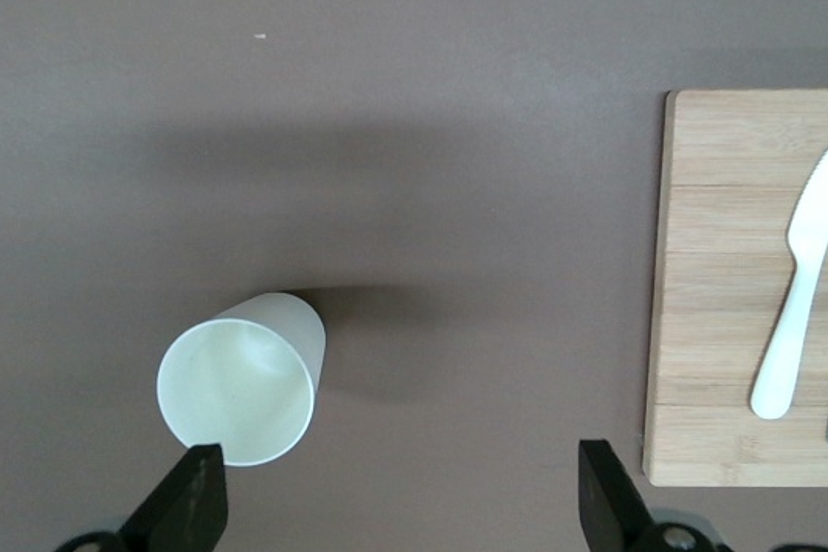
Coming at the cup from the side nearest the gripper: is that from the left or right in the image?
right
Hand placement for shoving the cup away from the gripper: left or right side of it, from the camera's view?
right
